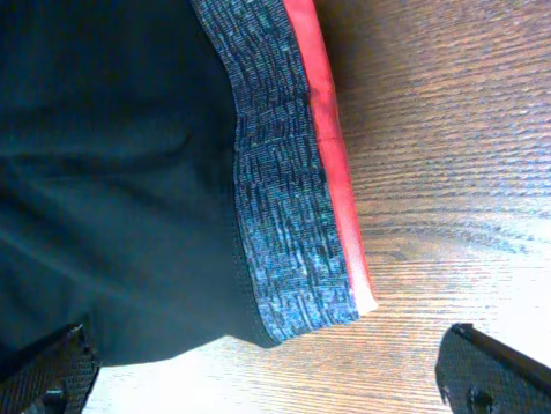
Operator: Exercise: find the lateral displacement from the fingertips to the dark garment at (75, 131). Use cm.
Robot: 9.6 centimetres to the left
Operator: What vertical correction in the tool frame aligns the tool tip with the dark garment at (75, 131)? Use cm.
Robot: 2.8 centimetres up
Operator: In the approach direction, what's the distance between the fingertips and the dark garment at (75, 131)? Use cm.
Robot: 11.3 centimetres
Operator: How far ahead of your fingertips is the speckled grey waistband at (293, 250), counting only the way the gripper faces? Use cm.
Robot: 4.5 centimetres
